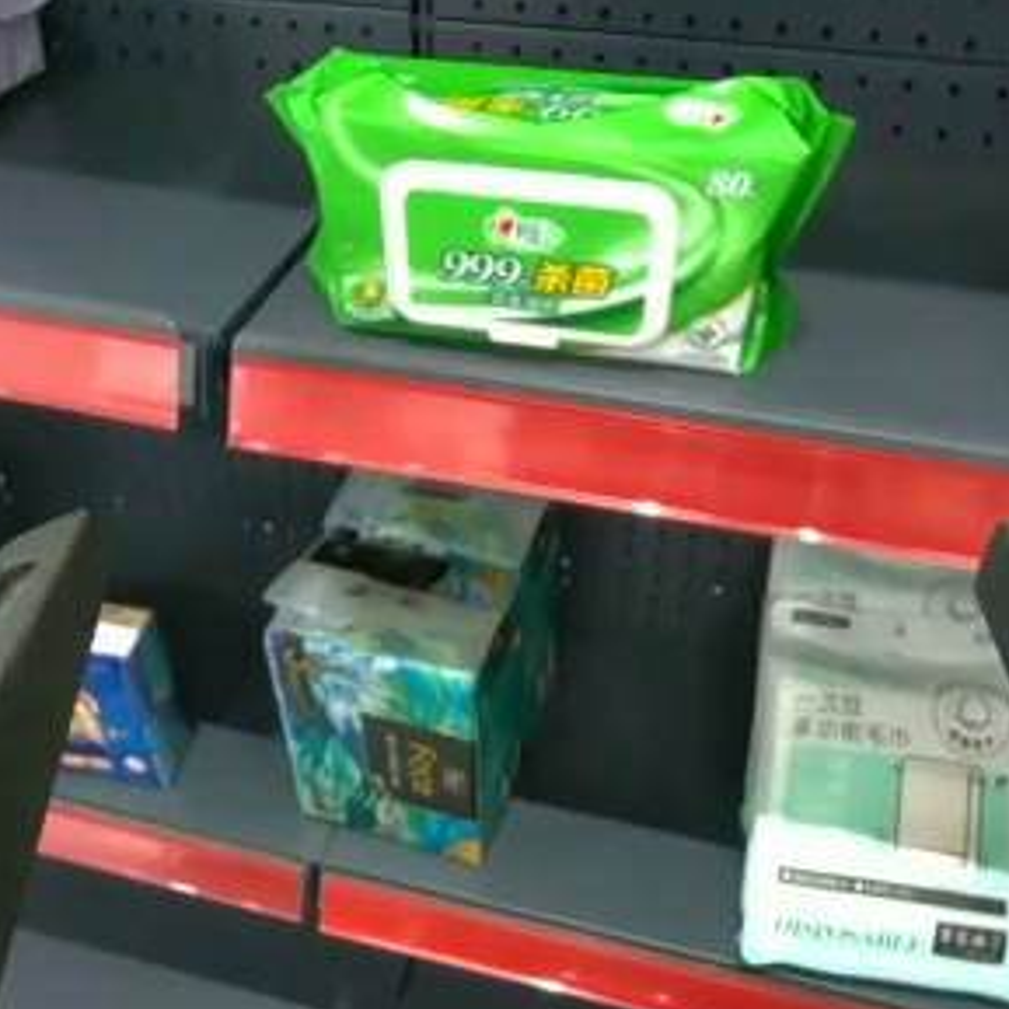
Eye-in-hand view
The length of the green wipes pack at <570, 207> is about 7 inches.
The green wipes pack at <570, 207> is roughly 4 inches across.
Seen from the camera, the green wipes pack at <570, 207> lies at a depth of 17 inches.
